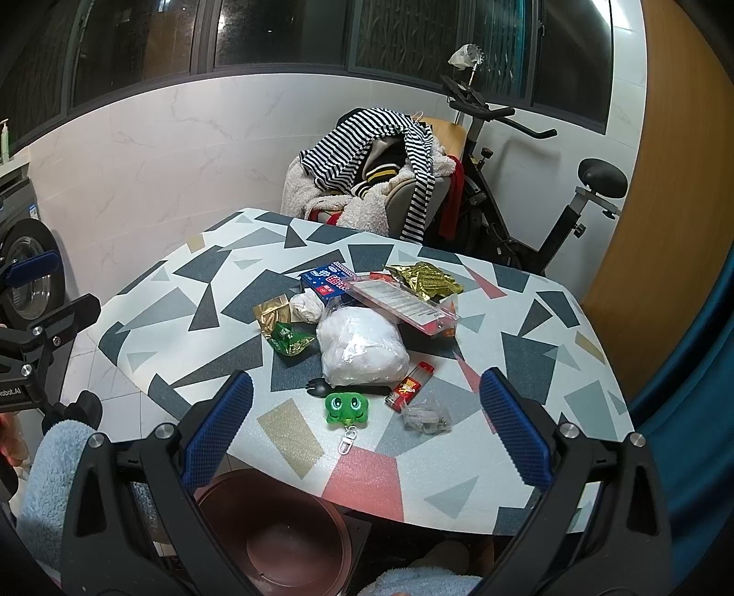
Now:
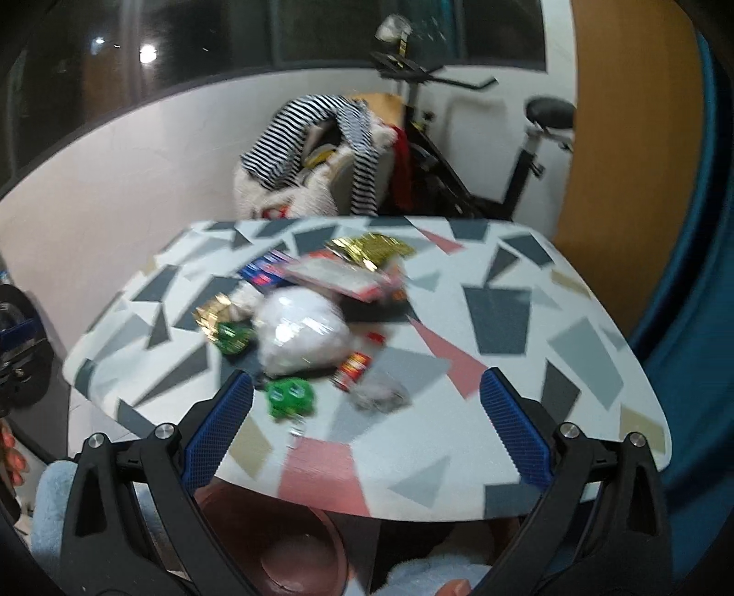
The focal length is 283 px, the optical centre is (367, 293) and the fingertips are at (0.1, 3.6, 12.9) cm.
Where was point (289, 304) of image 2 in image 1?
[357, 321]
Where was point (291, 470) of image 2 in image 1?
[339, 473]
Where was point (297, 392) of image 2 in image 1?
[355, 404]
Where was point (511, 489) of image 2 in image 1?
[519, 513]
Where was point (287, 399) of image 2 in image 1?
[345, 409]
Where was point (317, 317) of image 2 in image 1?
[384, 340]
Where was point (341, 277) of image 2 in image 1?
[404, 305]
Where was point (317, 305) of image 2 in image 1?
[384, 329]
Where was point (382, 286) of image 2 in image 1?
[442, 323]
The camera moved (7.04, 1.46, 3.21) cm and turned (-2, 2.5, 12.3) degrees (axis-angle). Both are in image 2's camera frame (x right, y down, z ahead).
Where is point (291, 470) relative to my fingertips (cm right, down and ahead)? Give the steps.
In image 1: (339, 473)
Lens distortion: too large to triangulate
Depth by eye ≈ 21.7 cm
Right of the camera ≈ -7.1 cm
Down from the camera ≈ 16.3 cm
From the fingertips = (right, down, depth) - fingertips = (-7.1, 16.3, 21.7) - (0.1, 3.6, 12.9) = (-7.2, 12.7, 8.8) cm
Would closing now pinch that exact spot? no
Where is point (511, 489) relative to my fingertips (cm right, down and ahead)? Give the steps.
In image 1: (519, 513)
Lens distortion: too large to triangulate
Depth by eye ≈ 18.1 cm
Right of the camera ≈ 12.8 cm
Down from the camera ≈ 17.4 cm
From the fingertips = (right, down, depth) - fingertips = (12.8, 17.4, 18.1) - (0.1, 3.6, 12.9) = (12.7, 13.8, 5.2) cm
Would closing now pinch that exact spot? no
